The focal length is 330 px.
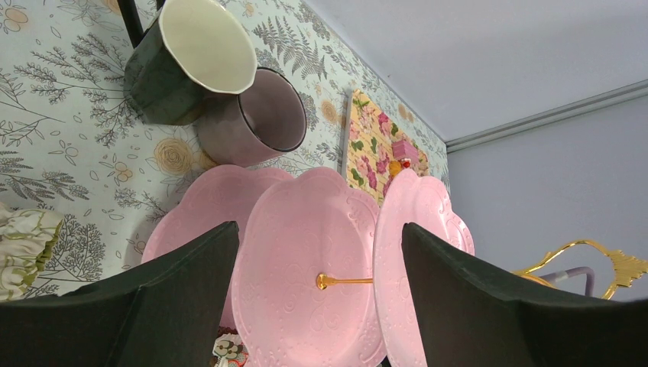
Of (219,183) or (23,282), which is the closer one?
(23,282)

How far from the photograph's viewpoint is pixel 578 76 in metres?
0.720

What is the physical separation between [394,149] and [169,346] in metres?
0.634

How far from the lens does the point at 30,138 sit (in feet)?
0.806

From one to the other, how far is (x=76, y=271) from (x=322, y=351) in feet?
0.670

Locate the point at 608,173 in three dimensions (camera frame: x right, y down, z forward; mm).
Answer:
(629, -31, 721)

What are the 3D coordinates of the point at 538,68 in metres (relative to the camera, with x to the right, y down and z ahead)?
(0.460, -0.257, 0.703)

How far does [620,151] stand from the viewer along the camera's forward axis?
72.0 cm

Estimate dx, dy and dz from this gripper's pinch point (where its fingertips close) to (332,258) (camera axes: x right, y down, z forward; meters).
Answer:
(0.008, 0.047, 0.151)

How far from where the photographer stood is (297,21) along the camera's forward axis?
54.1 centimetres

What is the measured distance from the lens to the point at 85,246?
255 millimetres

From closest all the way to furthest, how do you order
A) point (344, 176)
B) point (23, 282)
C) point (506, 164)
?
point (23, 282) → point (344, 176) → point (506, 164)

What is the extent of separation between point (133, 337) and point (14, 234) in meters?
0.209

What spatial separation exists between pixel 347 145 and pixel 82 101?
0.369m

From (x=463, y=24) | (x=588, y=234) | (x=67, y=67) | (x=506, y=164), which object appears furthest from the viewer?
(x=506, y=164)

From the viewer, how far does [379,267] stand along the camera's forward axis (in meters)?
0.170

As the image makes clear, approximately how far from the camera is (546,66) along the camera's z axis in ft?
2.292

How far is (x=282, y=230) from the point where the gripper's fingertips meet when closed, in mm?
121

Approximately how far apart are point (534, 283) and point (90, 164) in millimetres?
315

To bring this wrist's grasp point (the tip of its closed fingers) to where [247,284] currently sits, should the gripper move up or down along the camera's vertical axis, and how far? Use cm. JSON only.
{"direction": "down", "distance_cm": 4.9}

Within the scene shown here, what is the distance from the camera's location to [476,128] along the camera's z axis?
923 mm

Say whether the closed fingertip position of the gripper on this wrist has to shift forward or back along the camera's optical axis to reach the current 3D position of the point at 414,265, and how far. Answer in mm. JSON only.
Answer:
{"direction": "back", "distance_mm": 18}

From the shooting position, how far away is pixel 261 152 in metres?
0.324

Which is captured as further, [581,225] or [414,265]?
[581,225]

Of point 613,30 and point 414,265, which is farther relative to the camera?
point 613,30

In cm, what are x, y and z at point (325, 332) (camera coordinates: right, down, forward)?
(0.0, 12.6, 28.4)

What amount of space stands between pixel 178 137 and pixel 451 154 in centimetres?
84.3
